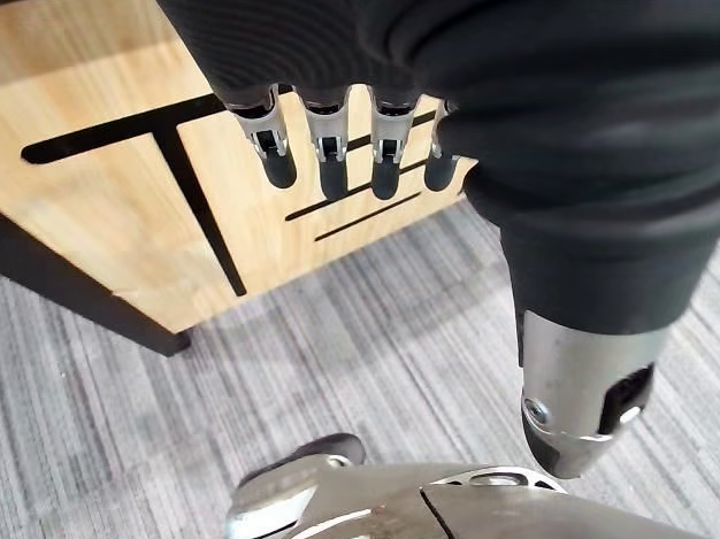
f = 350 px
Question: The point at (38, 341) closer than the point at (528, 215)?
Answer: no

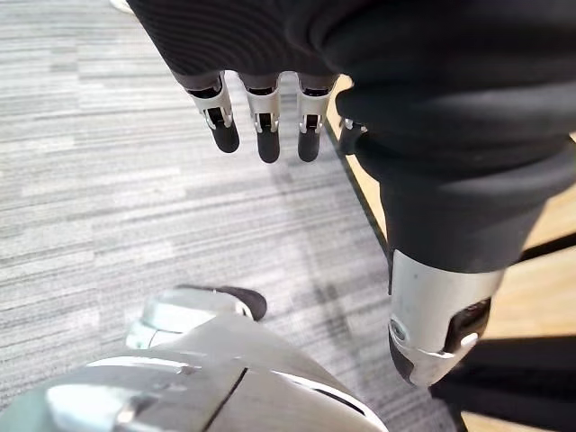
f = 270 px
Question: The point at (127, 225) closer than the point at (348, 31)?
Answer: no

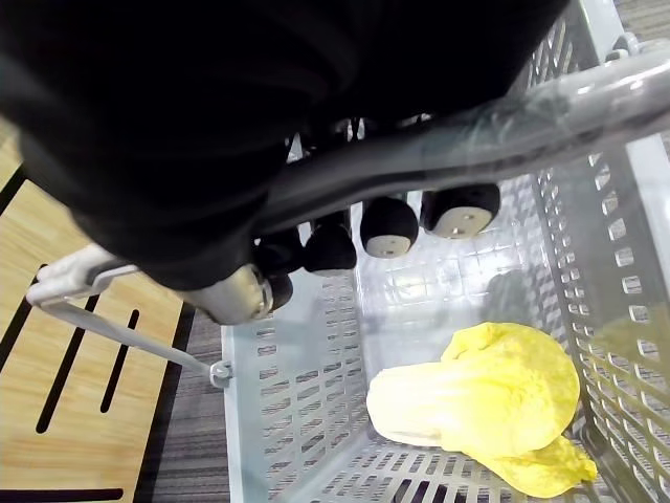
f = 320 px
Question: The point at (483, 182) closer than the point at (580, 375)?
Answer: yes

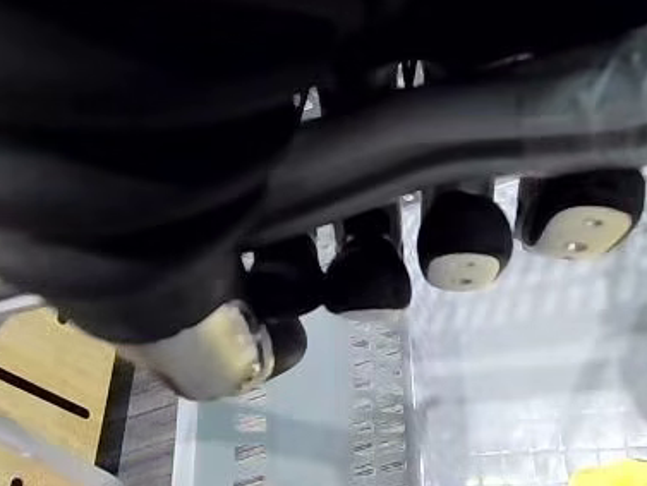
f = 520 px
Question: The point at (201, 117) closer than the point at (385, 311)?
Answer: yes

